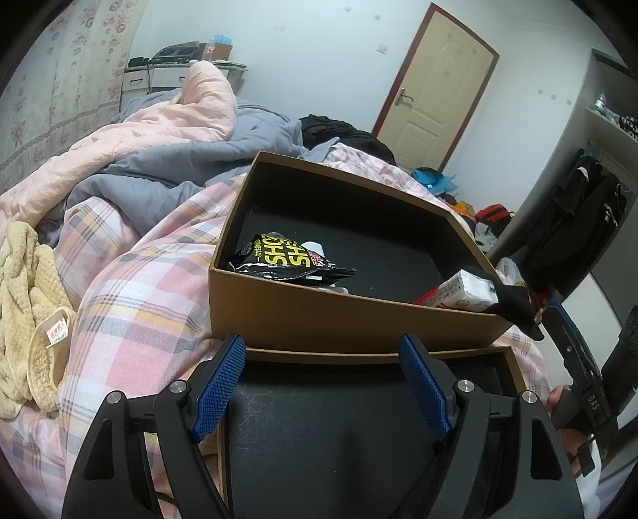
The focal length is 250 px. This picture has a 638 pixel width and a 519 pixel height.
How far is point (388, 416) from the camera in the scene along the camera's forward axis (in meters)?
0.163

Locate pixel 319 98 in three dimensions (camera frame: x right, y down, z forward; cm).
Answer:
(-1.5, -143.1, 168.6)

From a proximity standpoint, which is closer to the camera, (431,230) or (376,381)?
(376,381)

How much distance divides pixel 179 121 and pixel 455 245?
1.784ft

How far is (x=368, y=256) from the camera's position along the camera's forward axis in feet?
1.066

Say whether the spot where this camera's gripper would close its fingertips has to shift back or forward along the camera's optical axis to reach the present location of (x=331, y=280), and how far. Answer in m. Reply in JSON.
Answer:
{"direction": "forward", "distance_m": 0.040}

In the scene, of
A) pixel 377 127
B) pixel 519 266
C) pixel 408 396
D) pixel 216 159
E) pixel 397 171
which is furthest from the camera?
pixel 377 127

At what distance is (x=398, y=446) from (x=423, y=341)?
0.091 m

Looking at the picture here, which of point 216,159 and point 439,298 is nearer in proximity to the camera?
point 439,298

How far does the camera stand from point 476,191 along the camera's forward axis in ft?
5.973

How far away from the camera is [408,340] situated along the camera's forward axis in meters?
0.103

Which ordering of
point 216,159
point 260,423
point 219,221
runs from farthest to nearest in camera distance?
point 216,159 > point 219,221 > point 260,423

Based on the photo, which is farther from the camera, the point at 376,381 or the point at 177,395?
the point at 376,381

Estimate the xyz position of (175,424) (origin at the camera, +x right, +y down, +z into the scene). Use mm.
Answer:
(-42, 44, 51)

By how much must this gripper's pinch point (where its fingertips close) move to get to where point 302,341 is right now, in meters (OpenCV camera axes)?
(-0.014, 0.018, 0.044)

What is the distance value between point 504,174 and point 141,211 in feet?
7.392

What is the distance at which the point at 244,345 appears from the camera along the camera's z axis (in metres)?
0.114

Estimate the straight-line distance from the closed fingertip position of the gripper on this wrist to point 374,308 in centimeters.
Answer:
4.2

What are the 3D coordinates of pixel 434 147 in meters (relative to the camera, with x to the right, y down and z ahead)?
(1.142, -1.234, 2.070)

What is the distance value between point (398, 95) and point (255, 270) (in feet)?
7.482

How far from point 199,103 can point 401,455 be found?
0.594 metres

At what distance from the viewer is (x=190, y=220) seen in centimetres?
27.1

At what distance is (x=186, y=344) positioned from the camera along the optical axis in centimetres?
13.7

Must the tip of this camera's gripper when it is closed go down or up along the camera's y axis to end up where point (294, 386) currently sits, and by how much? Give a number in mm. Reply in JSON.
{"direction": "down", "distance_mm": 48}

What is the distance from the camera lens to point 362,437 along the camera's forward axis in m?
0.146

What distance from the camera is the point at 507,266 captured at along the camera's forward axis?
1053 millimetres

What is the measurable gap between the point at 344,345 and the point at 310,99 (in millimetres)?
2111
